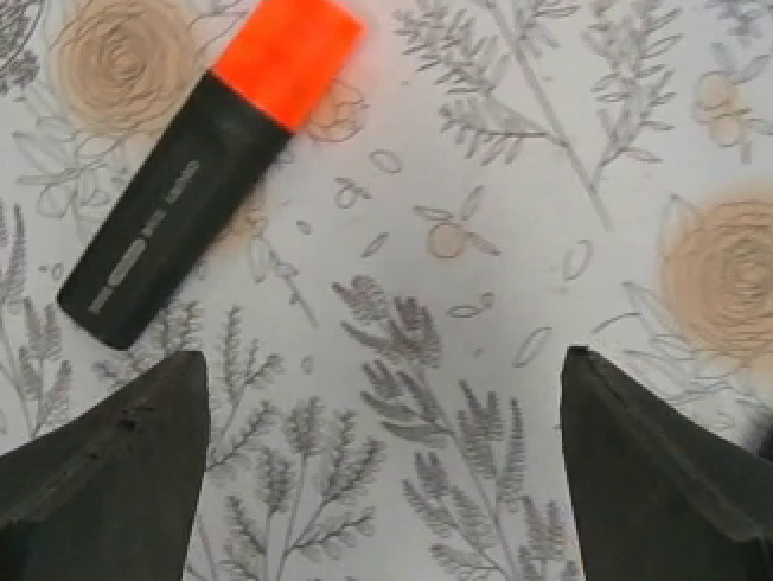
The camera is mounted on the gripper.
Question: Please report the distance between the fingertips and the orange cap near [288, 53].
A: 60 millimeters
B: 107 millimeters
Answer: B

